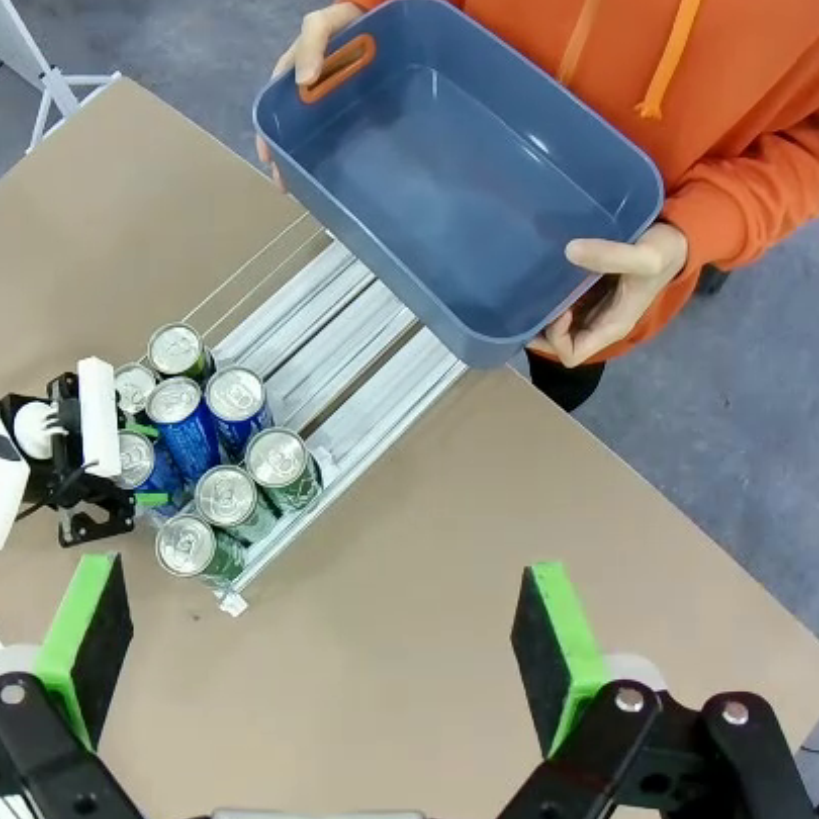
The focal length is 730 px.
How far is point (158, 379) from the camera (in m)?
0.663
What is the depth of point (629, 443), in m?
1.586
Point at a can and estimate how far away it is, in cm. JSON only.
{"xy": [174, 407], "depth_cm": 62.4}
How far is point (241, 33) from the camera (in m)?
2.141
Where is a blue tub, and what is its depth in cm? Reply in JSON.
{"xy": [447, 162], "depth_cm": 60.5}
